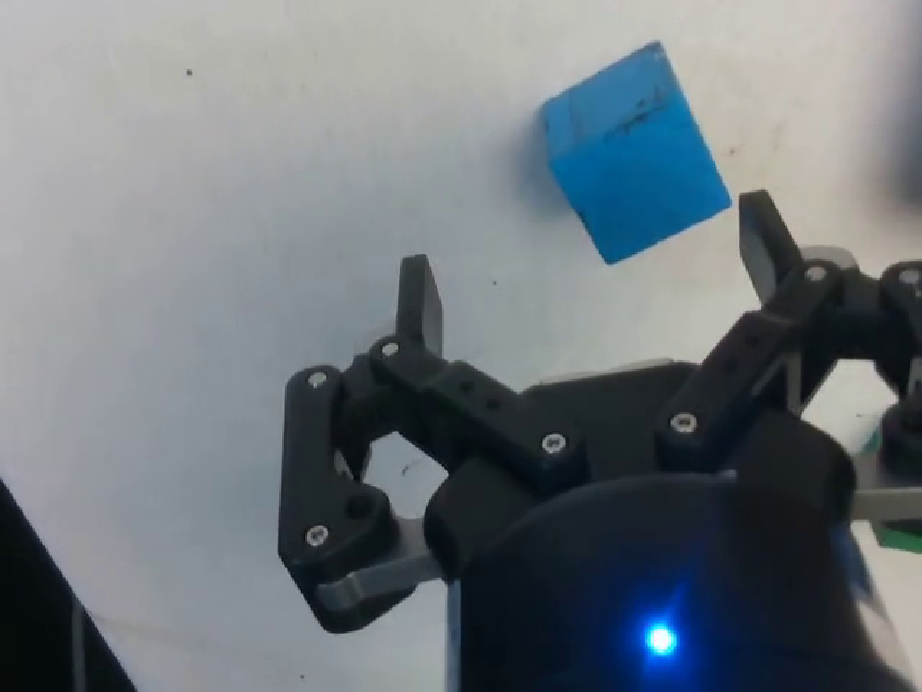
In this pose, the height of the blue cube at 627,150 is 5cm.
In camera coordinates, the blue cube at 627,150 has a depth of 30cm.
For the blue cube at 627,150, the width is 5cm.
